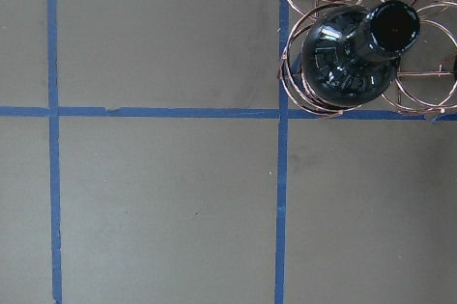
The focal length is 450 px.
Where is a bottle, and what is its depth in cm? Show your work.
Pixel: (358, 72)
Opposite edges: (314, 24), (396, 70)
Size in pixels = sqrt((396 - 314)**2 + (70 - 24)**2) = 94 px
Real size ~ 6.7 cm
Depth = focal length * real size / size in pixels = 450 * 6.7 / 94 = 32.1 cm
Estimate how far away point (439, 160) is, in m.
0.489
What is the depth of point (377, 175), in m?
0.488
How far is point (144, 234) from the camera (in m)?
0.487
